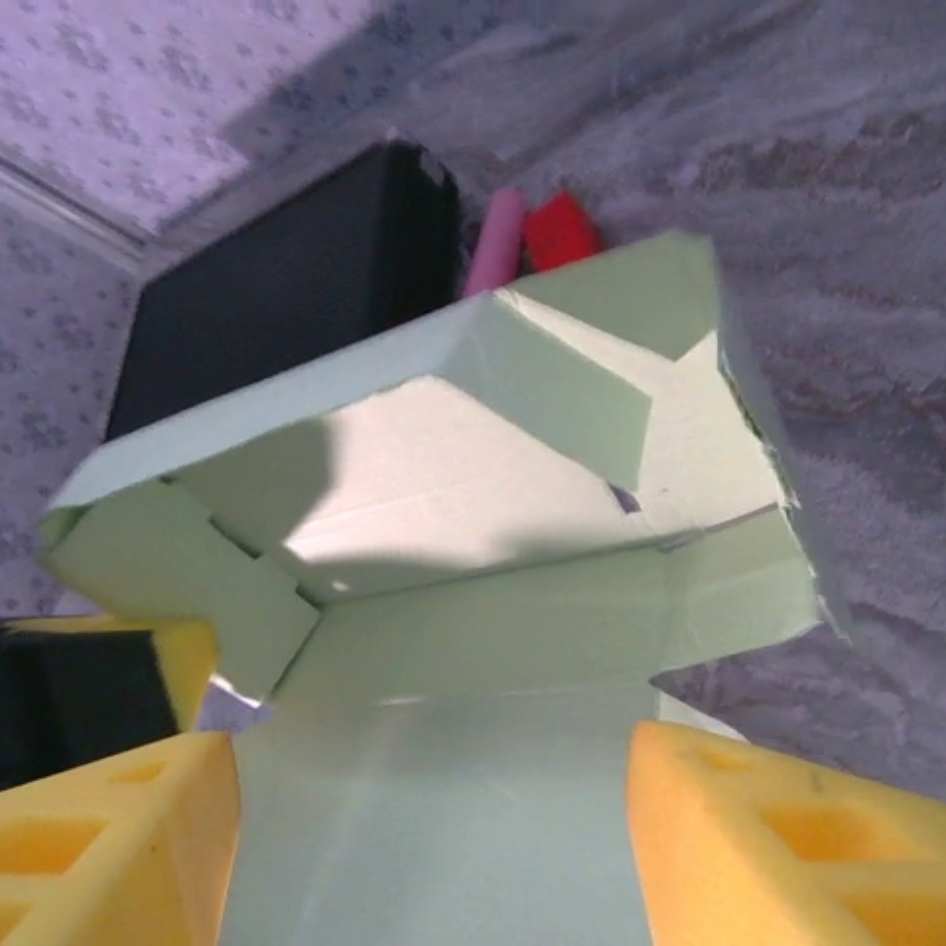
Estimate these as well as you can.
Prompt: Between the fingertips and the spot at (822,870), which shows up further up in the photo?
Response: the fingertips

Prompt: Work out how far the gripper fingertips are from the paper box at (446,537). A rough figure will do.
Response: around 152 millimetres

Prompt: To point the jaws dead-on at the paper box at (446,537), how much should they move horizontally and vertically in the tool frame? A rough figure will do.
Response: right by 6 millimetres, down by 50 millimetres

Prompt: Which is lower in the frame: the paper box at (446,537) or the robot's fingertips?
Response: the robot's fingertips

